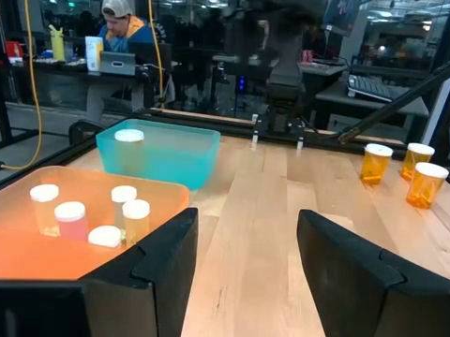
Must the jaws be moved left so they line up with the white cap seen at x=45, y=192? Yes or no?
Yes
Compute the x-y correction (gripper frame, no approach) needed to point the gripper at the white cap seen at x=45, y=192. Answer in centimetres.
19.8 centimetres to the left and 7.4 centimetres down
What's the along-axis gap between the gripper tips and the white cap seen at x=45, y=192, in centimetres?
Around 19.6 centimetres
